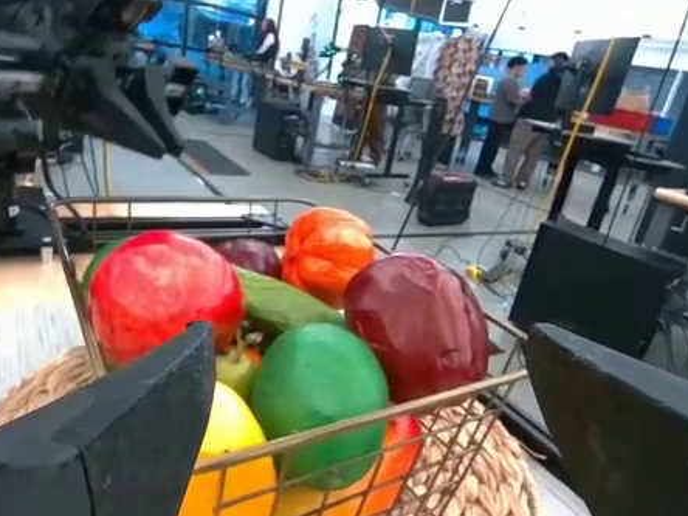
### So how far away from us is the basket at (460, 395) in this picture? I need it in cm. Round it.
About 23 cm.

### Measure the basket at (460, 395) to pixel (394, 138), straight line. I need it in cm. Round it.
About 452 cm, straight-line.

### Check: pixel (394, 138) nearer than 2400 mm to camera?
nope

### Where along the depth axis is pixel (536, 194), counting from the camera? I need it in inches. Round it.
Depth: 174 in.

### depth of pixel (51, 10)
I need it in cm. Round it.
It's about 36 cm away.

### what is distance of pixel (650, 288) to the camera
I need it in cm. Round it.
Estimated at 208 cm.

